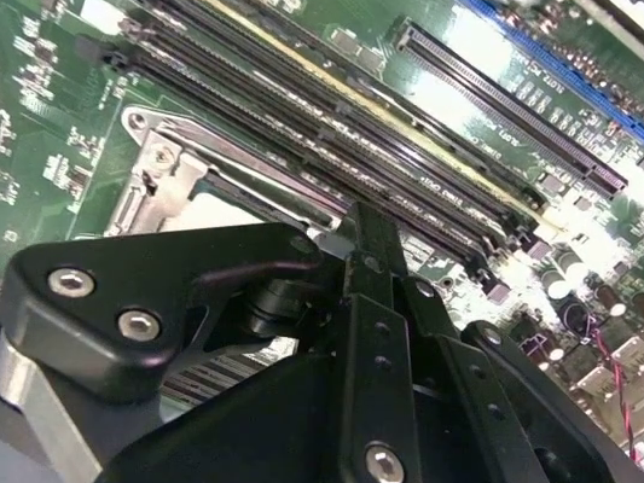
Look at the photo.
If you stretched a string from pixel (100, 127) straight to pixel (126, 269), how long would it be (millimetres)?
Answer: about 100 mm
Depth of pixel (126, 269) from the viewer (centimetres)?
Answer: about 8.2 cm
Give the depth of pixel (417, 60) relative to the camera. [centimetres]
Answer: about 14.1 cm
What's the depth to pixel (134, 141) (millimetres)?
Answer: about 165 mm
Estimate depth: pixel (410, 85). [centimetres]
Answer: about 15.3 cm
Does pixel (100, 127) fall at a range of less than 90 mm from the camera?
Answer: no
